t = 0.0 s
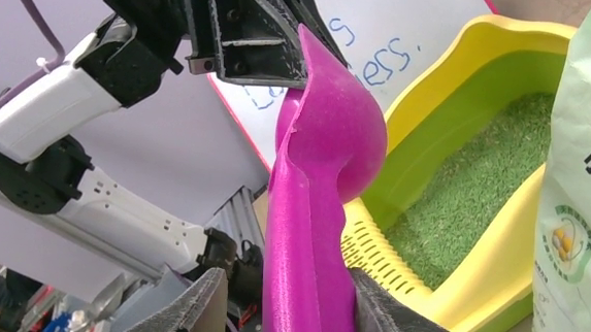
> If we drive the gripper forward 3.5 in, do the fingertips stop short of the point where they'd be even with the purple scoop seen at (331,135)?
No
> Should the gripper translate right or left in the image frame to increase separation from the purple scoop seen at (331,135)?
Left
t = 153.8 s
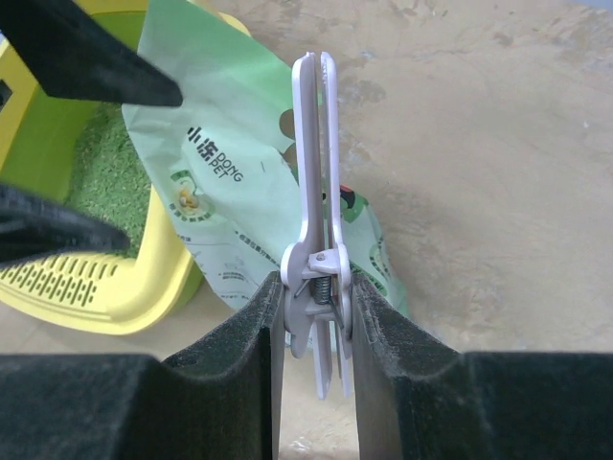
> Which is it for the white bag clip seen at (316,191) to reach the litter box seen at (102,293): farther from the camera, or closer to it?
Farther
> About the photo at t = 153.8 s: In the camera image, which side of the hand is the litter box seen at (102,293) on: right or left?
Left
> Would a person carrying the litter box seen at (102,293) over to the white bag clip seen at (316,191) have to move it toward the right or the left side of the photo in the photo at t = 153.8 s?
Right
